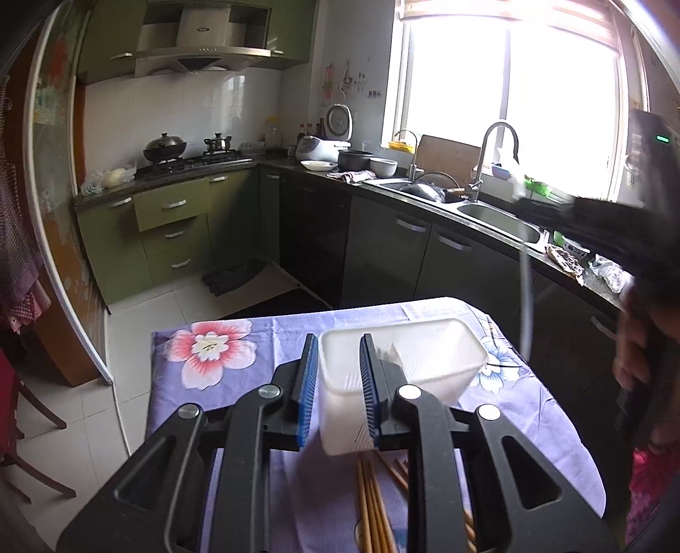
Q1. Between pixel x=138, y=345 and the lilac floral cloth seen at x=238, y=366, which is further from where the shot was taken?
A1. Pixel x=138, y=345

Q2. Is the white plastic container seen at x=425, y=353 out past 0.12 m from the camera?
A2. Yep

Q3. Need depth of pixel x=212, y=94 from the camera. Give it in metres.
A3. 1.553 m

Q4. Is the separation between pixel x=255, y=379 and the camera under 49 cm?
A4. Yep

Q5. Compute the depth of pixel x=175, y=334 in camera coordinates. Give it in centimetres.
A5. 39.2 cm

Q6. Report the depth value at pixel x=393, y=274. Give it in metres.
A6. 1.097 m

